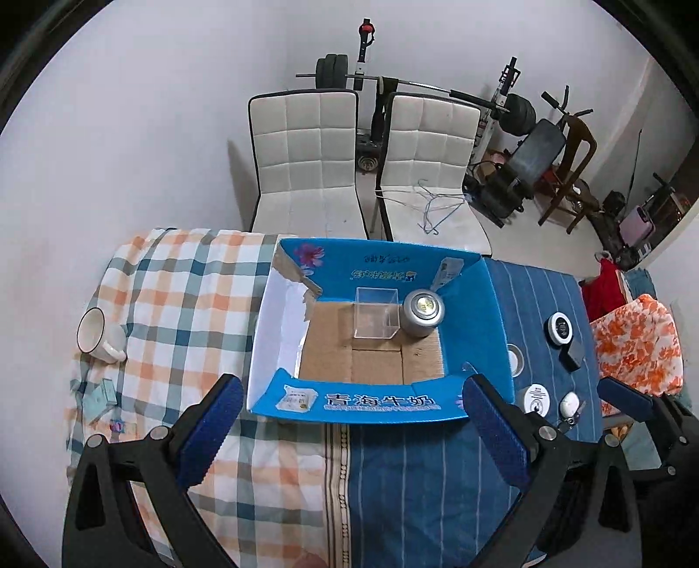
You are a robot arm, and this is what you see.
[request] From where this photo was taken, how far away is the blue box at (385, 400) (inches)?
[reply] ~13.7 inches
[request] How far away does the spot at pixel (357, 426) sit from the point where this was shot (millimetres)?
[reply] ~378 millimetres
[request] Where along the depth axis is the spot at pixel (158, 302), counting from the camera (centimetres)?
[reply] ~43.1 centimetres
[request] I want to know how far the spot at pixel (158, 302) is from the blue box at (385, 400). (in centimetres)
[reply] ~45.5 centimetres
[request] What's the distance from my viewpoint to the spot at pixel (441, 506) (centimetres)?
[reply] ~31.6 centimetres
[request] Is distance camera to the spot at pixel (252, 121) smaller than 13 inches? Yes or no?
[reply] no
